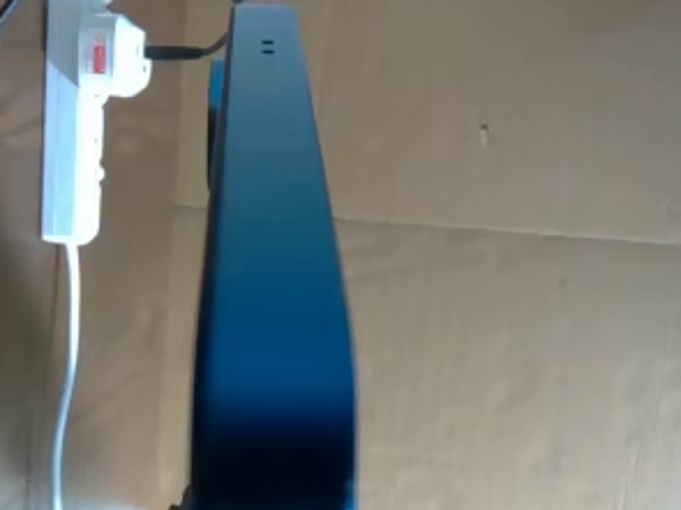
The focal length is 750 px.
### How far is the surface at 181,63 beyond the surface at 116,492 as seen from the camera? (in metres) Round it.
0.16 m

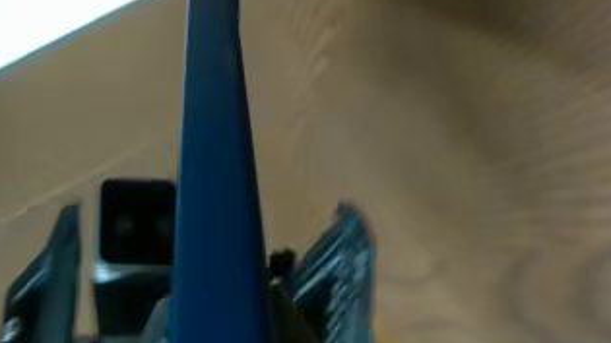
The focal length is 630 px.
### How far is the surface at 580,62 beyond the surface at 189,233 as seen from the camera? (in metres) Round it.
0.16 m

